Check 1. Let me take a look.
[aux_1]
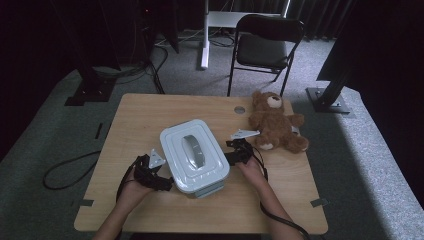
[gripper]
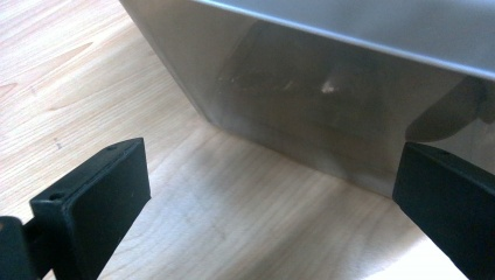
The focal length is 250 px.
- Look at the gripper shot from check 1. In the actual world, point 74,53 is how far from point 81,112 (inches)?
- Approximately 2.8 in.
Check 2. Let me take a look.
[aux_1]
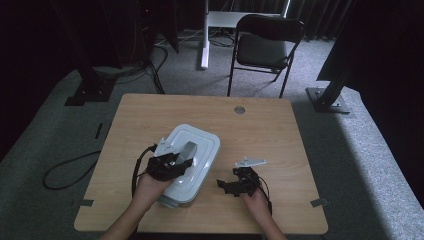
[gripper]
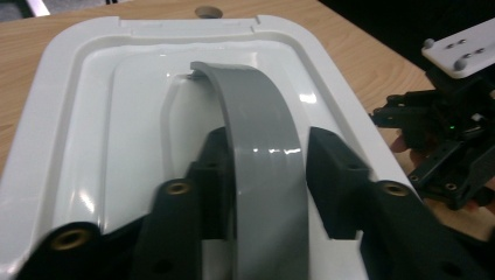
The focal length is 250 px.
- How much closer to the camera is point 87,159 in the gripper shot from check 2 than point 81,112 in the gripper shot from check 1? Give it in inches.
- 2.9 in.
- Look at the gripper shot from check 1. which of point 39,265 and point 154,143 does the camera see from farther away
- Point 154,143.
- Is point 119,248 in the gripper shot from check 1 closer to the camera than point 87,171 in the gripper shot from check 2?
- No.
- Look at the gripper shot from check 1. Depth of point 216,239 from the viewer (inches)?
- Approximately 5.8 in.
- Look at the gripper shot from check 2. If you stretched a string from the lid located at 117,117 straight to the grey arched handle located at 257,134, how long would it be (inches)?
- Approximately 4.2 in.
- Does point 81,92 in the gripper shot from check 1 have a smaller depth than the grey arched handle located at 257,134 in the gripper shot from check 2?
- No.
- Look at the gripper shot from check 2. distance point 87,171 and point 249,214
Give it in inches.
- Approximately 3.5 in.
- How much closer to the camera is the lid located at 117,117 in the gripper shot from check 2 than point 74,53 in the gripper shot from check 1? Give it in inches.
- 3.1 in.
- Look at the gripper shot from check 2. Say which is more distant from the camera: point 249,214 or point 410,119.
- Point 410,119.
